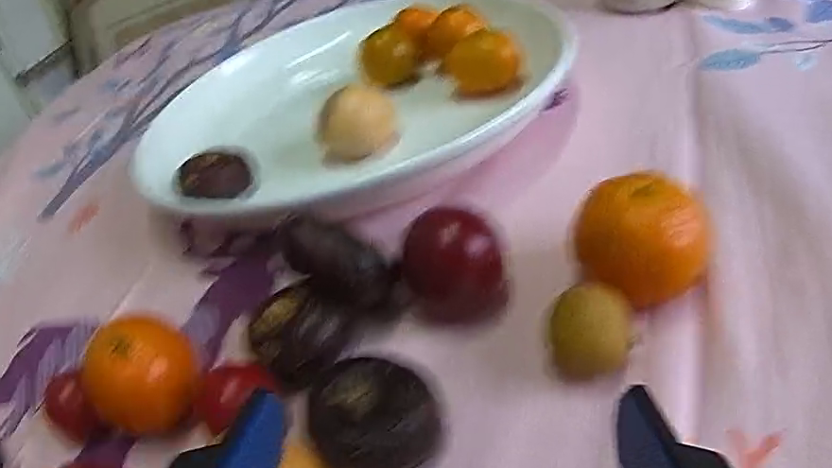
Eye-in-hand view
If a robot used the pale fruit at x=592, y=316's position as its estimate of where the dark fruit at x=372, y=413 is, which way would that estimate be off in the image, right or left?
Right
When the wrist drifts right in the image from above the pale fruit at x=592, y=316, is it going toward or away from the dark fruit at x=372, y=413?
Away from
When adding a border on one side to centre the plate at x=256, y=106, which side is left without a border, right or left?
Right
